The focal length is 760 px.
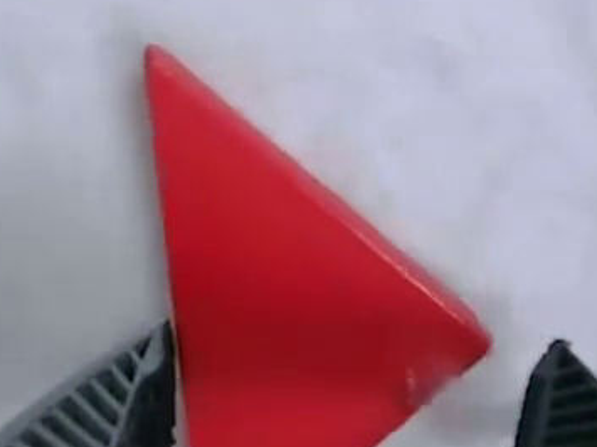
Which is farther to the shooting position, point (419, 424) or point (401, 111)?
point (419, 424)

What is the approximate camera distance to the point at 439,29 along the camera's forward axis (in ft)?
0.363

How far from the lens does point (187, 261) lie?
4.49 inches

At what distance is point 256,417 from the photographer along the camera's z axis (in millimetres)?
125

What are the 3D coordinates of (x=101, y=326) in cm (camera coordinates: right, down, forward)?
(-3.3, 1.8, 12.7)

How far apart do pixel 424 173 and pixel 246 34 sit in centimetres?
3.5

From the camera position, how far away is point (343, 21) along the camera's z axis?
10.9cm

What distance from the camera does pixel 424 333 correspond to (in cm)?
11.9

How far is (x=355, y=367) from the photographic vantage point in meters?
0.121

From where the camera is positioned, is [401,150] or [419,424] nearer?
[401,150]

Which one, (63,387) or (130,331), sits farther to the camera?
(130,331)

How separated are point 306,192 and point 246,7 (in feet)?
0.090

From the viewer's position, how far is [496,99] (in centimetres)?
11.6

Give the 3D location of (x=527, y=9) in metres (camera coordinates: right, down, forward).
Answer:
(0.032, -0.030, 0.111)

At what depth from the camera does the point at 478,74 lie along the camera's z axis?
0.114 meters

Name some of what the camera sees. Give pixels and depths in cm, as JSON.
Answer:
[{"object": "red triangle", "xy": [266, 318], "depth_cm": 11.8}]
